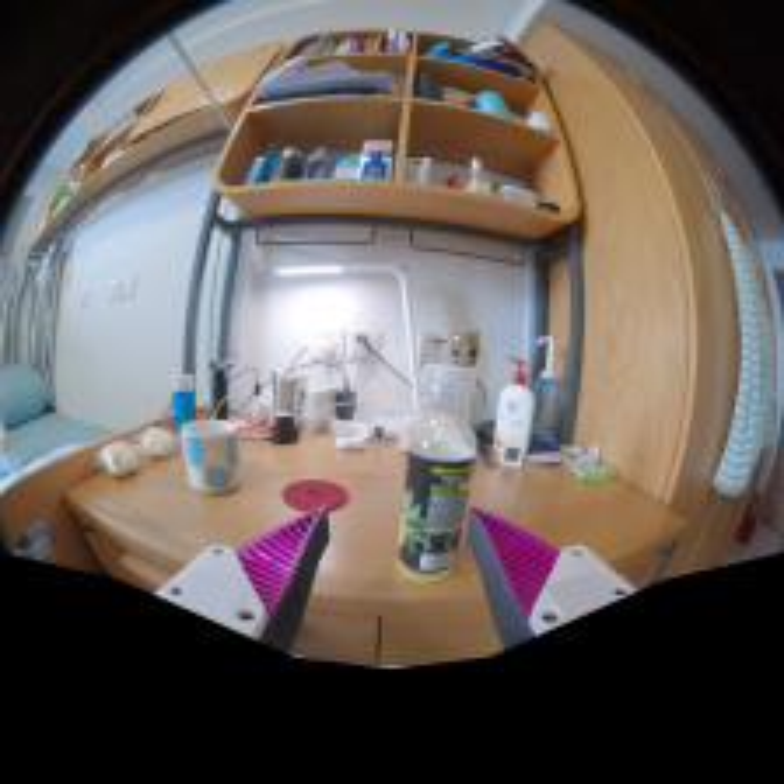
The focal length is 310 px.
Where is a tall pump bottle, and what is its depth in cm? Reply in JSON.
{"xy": [442, 446], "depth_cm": 21.3}
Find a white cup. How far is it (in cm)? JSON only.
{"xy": [211, 446], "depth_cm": 32.2}
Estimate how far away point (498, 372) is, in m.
0.822
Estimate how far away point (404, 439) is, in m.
0.595
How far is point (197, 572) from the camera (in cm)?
7.0
